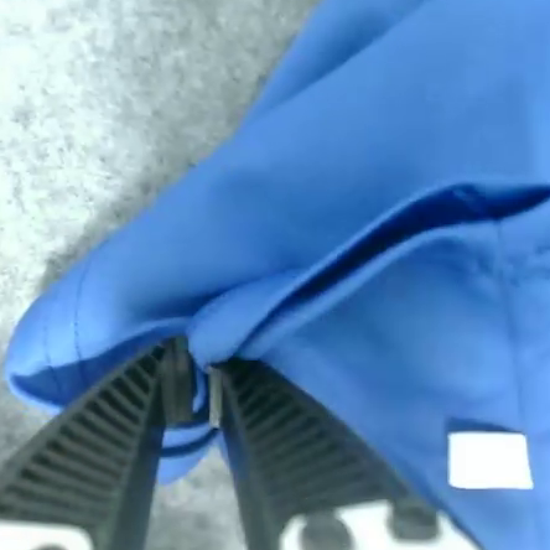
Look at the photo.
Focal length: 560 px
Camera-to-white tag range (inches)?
5.6
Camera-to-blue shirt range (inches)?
4.9
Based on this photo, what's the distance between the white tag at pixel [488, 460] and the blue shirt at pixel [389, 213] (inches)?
2.8
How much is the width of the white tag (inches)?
0.8
